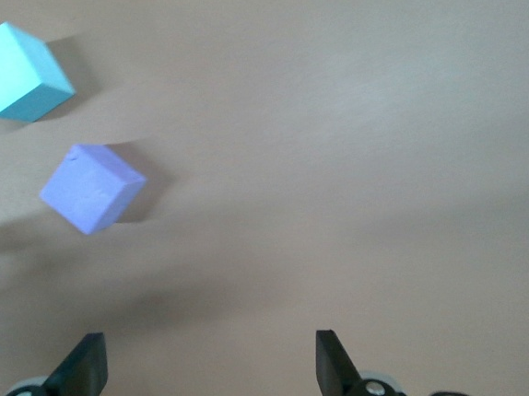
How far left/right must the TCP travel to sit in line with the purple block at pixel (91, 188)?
left 11.8 centimeters
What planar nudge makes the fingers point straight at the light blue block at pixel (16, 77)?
left 18.2 centimeters, up 15.5 centimeters
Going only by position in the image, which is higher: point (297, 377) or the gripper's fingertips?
the gripper's fingertips
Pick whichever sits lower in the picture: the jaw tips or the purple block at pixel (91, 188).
the jaw tips
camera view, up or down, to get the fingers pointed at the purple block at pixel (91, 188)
up
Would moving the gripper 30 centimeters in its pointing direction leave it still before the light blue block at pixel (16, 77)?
no
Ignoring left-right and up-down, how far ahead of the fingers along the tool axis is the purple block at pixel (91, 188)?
16.6 centimeters
